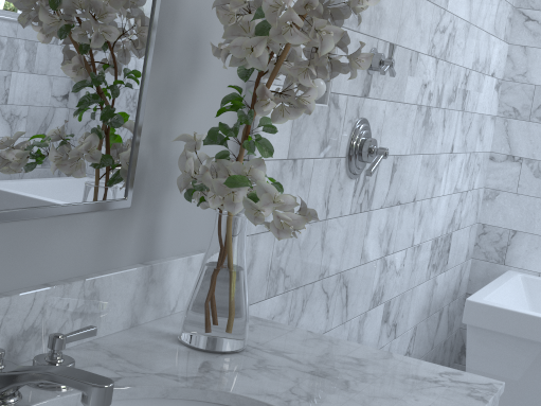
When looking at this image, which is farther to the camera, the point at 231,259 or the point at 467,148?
the point at 467,148

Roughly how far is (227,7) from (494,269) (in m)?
4.59

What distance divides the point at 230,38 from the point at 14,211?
0.43 metres

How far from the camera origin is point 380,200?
5.06 meters

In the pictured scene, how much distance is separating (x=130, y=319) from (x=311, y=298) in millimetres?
3041

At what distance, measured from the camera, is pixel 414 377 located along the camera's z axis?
164cm

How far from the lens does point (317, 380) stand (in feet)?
5.08

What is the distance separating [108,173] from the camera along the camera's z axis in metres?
1.52

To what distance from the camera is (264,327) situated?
1.82 meters

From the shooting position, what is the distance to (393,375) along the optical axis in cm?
163

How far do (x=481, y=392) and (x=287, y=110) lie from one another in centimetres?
58

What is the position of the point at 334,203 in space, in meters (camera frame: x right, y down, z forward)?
(0.33, 0.00, 4.87)

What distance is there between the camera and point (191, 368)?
1.52 meters

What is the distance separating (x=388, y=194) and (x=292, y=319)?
3.14 feet

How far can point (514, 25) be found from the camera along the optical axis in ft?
20.8

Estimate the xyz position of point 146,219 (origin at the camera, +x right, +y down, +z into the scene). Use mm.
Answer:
(-220, 29, 1702)

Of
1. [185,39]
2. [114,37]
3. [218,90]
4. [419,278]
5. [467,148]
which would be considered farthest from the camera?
[467,148]

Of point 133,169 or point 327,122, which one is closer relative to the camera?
point 133,169

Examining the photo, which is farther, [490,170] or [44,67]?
[490,170]

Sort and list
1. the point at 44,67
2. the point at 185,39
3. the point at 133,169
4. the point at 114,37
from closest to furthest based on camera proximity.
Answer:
the point at 44,67
the point at 114,37
the point at 133,169
the point at 185,39

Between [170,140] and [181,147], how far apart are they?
4cm

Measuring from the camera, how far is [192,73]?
5.71 feet

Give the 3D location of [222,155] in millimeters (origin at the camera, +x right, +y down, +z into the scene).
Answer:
(-79, -80, 1585)
